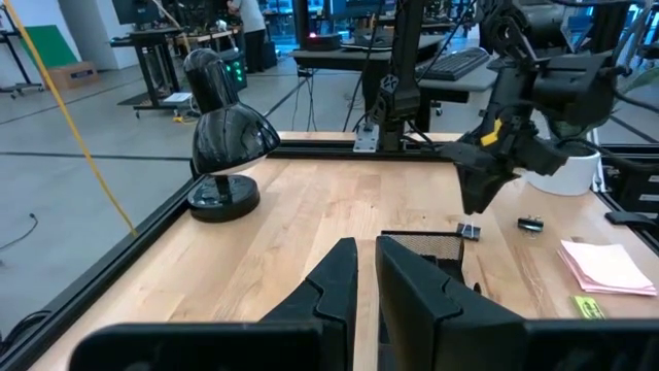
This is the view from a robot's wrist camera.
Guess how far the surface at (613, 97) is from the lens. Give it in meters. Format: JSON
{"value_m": 0.361}
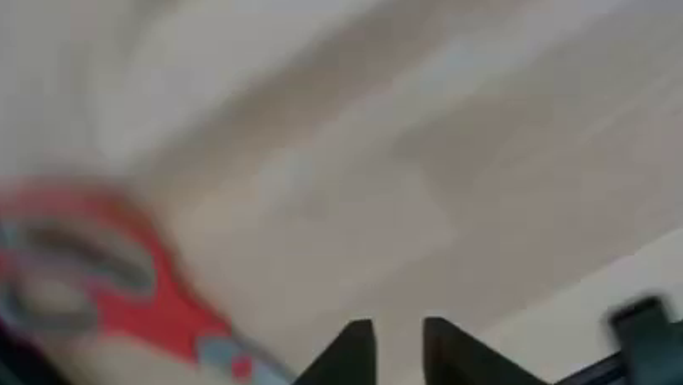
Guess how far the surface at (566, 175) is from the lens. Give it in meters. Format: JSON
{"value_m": 0.217}
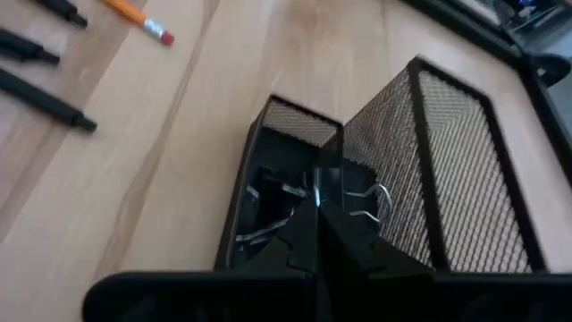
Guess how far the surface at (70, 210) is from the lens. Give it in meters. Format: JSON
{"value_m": 0.136}
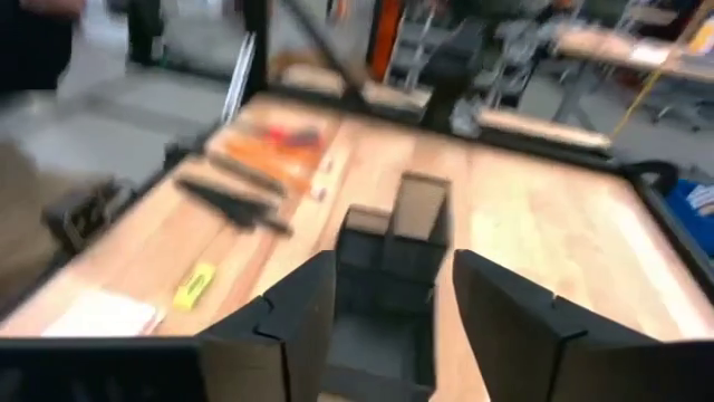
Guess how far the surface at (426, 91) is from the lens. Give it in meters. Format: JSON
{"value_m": 0.662}
